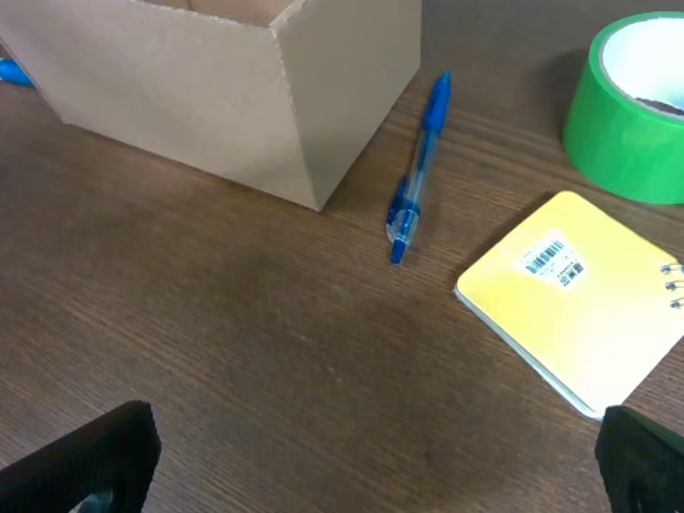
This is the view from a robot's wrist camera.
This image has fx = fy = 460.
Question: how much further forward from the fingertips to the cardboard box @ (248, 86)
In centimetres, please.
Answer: 12.6 cm.

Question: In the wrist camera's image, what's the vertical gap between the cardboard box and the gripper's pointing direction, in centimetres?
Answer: Up: 5.6 cm.

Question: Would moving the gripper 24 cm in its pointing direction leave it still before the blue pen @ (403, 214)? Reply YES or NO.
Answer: NO.

